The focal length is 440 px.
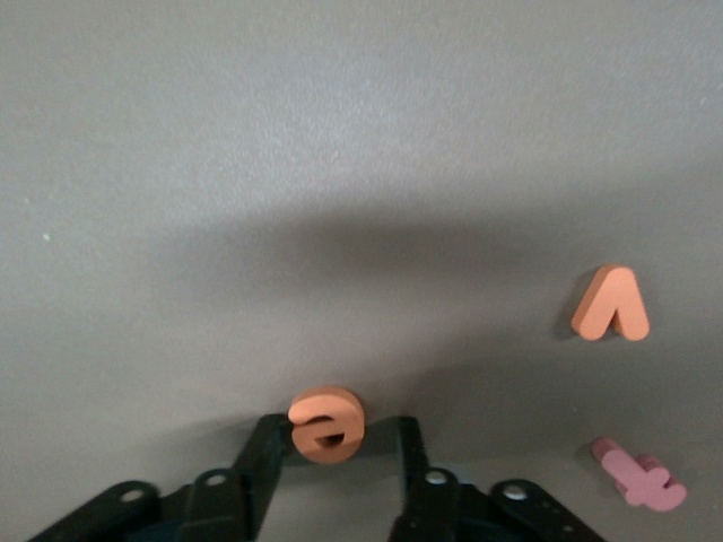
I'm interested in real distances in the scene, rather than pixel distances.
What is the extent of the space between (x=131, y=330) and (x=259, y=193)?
65 mm

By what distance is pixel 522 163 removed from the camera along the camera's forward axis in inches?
5.48

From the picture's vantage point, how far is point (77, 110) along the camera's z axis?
137 mm

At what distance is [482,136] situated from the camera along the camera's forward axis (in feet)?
0.45

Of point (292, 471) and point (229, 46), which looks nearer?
point (229, 46)

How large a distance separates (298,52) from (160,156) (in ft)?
0.18

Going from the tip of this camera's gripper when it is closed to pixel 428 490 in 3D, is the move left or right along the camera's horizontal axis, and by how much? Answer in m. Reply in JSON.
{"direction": "right", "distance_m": 0.026}

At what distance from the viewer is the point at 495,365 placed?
151 mm

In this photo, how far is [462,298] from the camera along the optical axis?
0.15 meters

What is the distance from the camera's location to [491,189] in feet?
0.46

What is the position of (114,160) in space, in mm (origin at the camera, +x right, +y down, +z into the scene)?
(-80, -37, 140)

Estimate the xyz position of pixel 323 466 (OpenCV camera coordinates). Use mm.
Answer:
(-15, 69, 158)

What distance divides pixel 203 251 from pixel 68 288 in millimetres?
49

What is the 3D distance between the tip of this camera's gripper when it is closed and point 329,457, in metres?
0.01

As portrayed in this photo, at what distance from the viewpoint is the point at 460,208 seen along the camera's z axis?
142 mm

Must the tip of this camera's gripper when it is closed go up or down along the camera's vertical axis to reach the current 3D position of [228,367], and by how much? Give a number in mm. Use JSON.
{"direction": "up", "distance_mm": 31}

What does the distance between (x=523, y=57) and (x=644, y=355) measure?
107 mm

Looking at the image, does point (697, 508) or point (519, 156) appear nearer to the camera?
point (519, 156)

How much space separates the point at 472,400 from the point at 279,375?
0.07m

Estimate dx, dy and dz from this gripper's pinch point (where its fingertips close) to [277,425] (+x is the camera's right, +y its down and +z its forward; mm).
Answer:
(-21, -10, -11)

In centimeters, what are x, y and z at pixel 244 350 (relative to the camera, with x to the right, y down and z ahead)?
(-4.1, 2.6, 15.0)

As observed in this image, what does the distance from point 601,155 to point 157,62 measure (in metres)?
0.14

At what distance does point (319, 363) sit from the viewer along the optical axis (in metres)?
0.15

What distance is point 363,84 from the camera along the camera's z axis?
0.14 m
